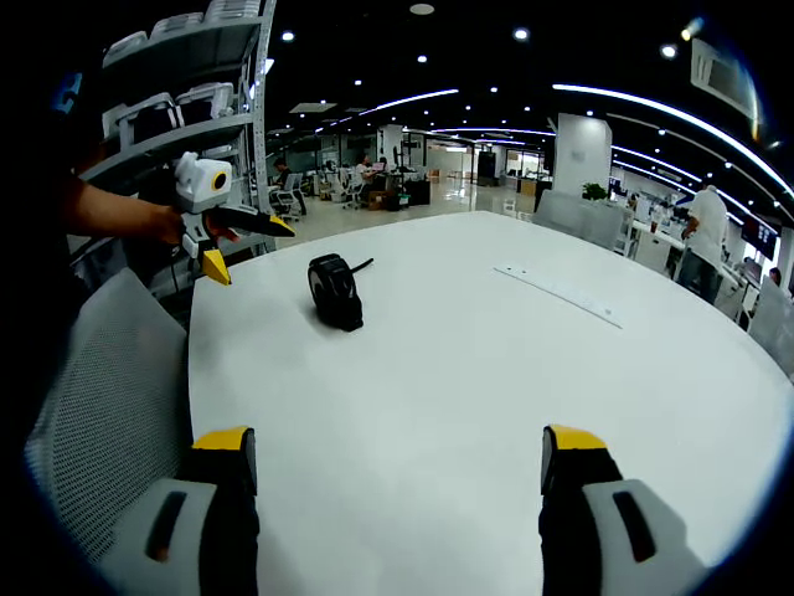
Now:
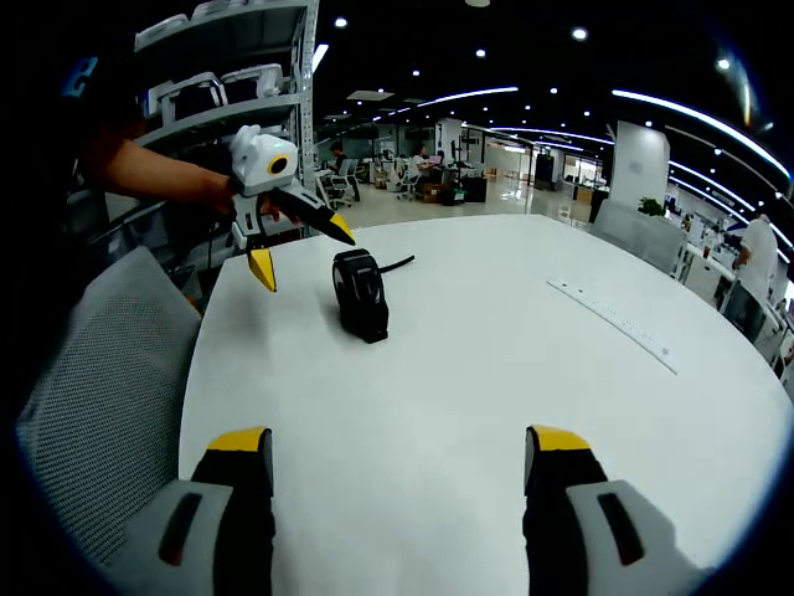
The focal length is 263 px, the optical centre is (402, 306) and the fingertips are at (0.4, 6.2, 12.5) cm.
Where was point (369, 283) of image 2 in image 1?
[344, 280]
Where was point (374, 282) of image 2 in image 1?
[348, 279]
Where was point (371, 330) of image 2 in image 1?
[349, 320]
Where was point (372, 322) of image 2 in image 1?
[349, 314]
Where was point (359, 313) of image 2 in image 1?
[337, 307]
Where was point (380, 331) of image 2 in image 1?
[357, 320]
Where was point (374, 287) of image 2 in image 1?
[348, 283]
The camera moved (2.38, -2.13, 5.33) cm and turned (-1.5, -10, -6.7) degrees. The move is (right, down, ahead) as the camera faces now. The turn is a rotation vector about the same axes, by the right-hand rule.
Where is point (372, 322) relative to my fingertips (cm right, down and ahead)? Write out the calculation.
Same point in image 1: (349, 314)
Lens distortion: small
Without the rotation = (349, 314) rotated by (1.5, 10, 6.7) degrees = (395, 304)
Disparity in x = 395 - 372 = 23 px
Pixels from centre = 395 - 402 = -7 px
Depth = (focal length × move right - pixels from centre × move ahead) / disparity = (263 × 2.38 - (-7) × 5.33) / 23 = (625.94 - (-37.31)) / 23 = 663.25 / 23 = 28.8 cm
Right of the camera = (x - centre x) × depth / focal length = (372 - 402) × 28.8 / 263 = -3.3 cm
Down from the camera = (y - centre y) × depth / focal length = (322 - 306) × 28.8 / 263 = 1.8 cm
From the fingertips = (right, down, depth) - fingertips = (-3.3, 1.8, 28.8) - (0.4, 6.2, 12.5) = (-3.7, -4.4, 16.3) cm
Between the fingers? no
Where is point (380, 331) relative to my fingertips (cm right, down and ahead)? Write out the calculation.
Same point in image 1: (357, 320)
Lens distortion: small
Without the rotation = (357, 320) rotated by (1.5, 10, 6.7) degrees = (402, 310)
Disparity in x = 402 - 380 = 22 px
Pixels from centre = 402 - 402 = 0 px
Depth = (focal length × move right - pixels from centre × move ahead) / disparity = (263 × 2.38 - 0 × 5.33) / 22 = (625.94 - 0) / 22 = 625.94 / 22 = 28.5 cm
Right of the camera = (x - centre x) × depth / focal length = (380 - 402) × 28.5 / 263 = -2.4 cm
Down from the camera = (y - centre y) × depth / focal length = (331 - 306) × 28.5 / 263 = 2.7 cm
From the fingertips = (right, down, depth) - fingertips = (-2.4, 2.7, 28.5) - (0.4, 6.2, 12.5) = (-2.8, -3.5, 16.0) cm
Between the fingers? no
